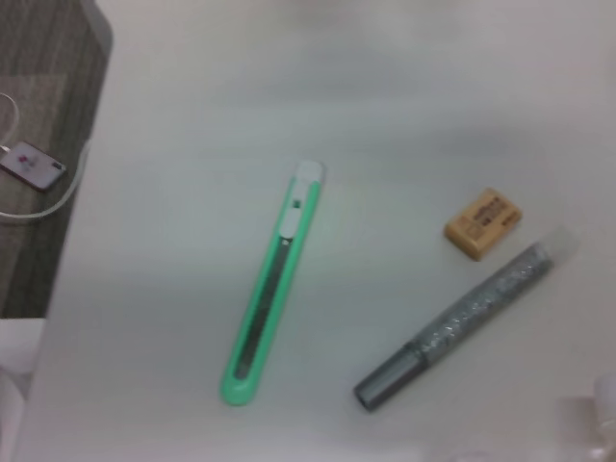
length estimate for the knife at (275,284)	0.13 metres
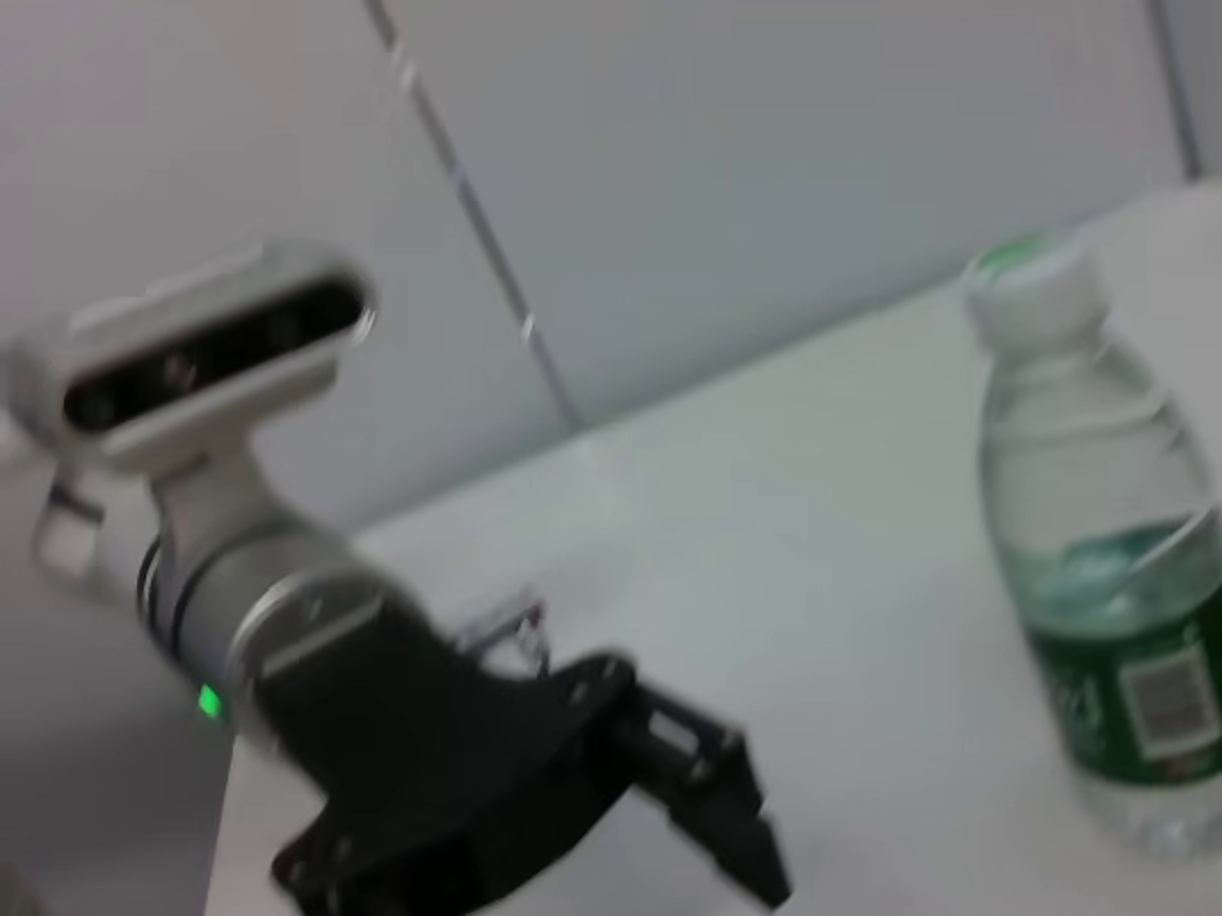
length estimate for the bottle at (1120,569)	0.18 metres
